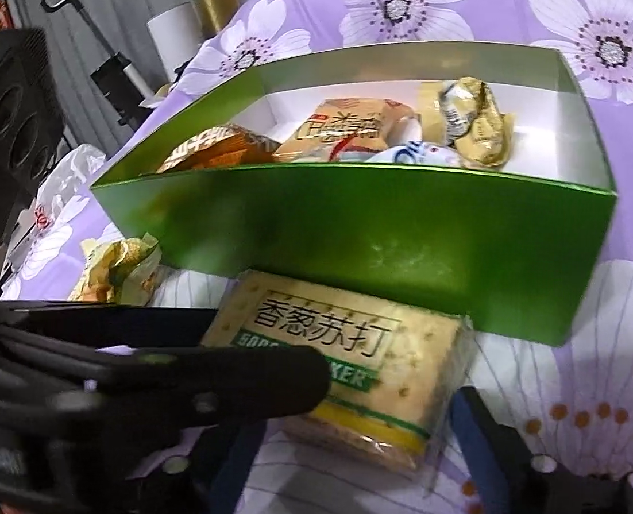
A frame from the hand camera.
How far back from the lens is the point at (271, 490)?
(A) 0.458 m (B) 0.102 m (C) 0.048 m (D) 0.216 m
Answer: B
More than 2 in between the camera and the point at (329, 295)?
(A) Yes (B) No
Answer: A
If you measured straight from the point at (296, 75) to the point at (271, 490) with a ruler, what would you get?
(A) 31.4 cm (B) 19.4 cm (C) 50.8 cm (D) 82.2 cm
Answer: A
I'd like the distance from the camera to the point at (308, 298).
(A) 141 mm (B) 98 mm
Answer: A
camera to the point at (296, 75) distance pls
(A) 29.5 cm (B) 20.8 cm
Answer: A
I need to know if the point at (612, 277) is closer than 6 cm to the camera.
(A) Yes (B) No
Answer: B
